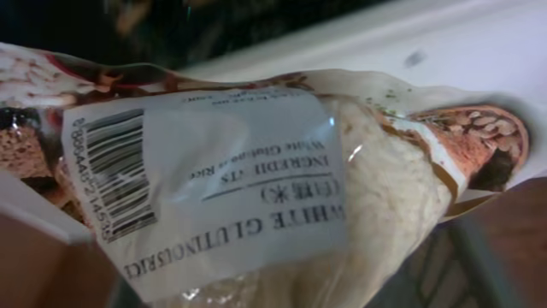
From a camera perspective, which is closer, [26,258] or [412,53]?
[412,53]

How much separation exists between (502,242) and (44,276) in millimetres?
1145

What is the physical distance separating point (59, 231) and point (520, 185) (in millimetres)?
1218

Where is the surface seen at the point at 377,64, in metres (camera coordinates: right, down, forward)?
(0.143, -0.119, 0.371)

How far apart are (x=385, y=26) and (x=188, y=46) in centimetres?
28.2

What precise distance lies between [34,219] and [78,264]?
0.658ft

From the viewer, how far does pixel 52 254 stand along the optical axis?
85.4cm

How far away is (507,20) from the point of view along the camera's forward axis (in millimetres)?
318

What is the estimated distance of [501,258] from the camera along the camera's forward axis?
0.461 metres

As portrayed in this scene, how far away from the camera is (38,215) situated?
2.621 feet

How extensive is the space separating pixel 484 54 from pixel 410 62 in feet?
0.290

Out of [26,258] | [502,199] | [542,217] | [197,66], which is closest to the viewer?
[197,66]

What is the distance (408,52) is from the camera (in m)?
0.355

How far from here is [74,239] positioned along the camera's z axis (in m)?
0.861

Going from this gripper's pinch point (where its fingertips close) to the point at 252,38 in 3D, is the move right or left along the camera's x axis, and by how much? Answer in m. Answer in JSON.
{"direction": "left", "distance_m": 0.027}

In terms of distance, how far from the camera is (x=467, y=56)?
35.3 centimetres

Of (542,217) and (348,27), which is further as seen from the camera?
(542,217)

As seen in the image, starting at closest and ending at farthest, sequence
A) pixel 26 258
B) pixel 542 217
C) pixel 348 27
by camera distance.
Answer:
pixel 348 27, pixel 542 217, pixel 26 258

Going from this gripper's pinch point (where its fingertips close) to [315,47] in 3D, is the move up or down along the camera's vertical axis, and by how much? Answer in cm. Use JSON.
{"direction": "up", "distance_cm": 17.4}

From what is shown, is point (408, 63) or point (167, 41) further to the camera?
point (167, 41)

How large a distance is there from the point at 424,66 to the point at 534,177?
1.199ft

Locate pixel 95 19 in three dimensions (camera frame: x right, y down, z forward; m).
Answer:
(-0.269, -0.205, 0.420)

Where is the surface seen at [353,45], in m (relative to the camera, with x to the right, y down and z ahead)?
(0.106, -0.138, 0.354)

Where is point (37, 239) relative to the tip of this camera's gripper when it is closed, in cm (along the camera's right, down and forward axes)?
(-70.9, 22.6, 73.8)

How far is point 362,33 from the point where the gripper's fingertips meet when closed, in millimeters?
331

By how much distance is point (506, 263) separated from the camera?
455mm

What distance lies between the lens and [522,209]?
0.496 meters
